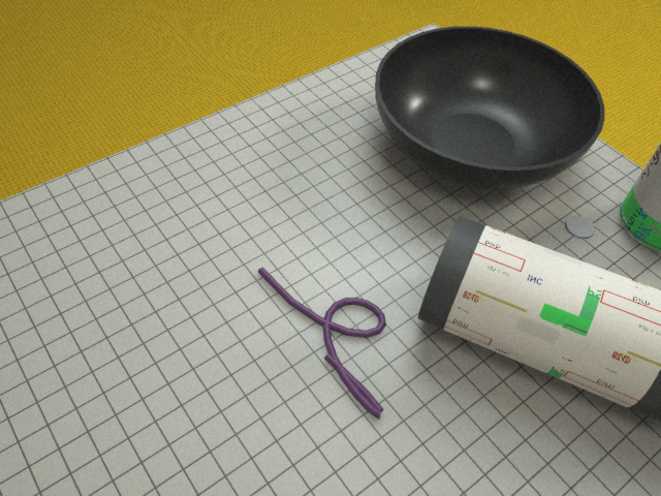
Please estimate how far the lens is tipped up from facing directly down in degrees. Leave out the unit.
38

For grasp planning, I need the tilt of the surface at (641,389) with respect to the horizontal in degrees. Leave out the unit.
74

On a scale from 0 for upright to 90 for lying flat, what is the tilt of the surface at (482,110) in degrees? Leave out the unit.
84

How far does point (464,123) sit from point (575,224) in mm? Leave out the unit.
115

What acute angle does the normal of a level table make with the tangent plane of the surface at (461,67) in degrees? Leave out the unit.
38

